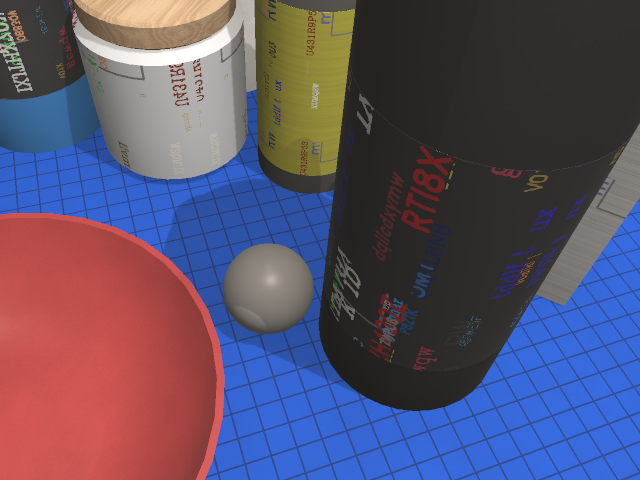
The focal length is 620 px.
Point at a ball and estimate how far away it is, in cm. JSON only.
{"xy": [268, 288], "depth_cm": 27.0}
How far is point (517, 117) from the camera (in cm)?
14.6
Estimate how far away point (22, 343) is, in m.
0.28
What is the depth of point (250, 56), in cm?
39.3
